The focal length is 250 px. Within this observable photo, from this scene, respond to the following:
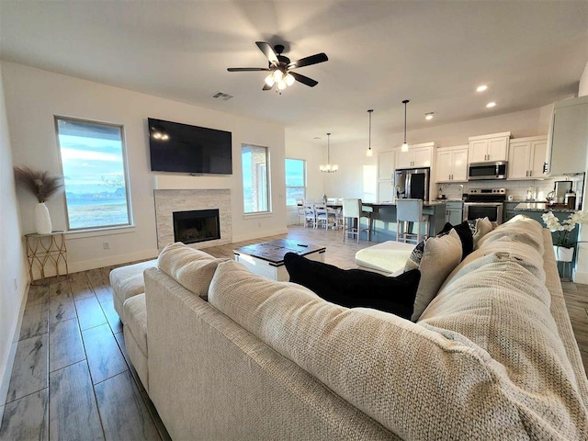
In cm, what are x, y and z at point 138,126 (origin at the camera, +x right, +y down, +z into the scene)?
(-258, -156, 416)

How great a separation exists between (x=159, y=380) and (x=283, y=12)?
303 cm

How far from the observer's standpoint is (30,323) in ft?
7.45

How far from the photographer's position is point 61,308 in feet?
8.46

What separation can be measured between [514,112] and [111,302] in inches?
314

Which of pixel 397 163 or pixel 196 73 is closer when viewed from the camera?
pixel 196 73

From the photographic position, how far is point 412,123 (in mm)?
6277

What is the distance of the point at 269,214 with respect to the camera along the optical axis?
6320 millimetres

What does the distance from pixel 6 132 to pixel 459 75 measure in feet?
19.4

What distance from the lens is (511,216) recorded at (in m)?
5.44

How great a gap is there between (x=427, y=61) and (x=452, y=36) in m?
0.51

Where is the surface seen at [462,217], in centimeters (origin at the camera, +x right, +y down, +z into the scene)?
(381, -7, 568)

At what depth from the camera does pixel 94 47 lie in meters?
2.83

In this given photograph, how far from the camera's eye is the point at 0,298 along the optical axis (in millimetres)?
1749

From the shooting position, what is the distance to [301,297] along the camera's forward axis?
2.32ft

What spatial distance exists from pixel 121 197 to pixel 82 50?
2.06 m

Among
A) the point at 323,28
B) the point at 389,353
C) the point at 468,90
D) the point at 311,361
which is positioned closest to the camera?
the point at 389,353

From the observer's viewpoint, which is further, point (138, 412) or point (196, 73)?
point (196, 73)

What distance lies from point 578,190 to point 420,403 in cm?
506

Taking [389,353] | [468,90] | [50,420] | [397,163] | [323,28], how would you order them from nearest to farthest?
[389,353], [50,420], [323,28], [468,90], [397,163]

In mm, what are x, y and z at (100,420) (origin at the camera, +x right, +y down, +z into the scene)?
(-1046, 1081, 1359)

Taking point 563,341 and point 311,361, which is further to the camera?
point 563,341

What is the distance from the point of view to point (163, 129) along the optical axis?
14.4 ft
